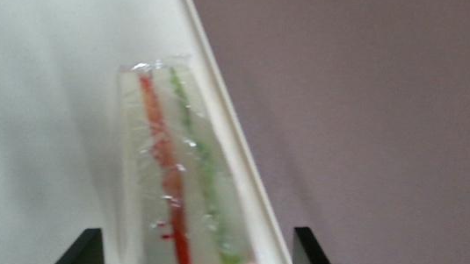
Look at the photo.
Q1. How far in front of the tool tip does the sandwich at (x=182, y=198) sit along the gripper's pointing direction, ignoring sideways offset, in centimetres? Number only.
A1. 3.5

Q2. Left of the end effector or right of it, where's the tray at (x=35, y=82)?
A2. left

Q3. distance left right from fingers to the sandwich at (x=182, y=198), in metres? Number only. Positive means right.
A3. -0.013

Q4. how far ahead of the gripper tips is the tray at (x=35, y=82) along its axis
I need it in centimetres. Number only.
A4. 8.4

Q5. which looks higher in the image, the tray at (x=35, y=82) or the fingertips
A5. the tray at (x=35, y=82)

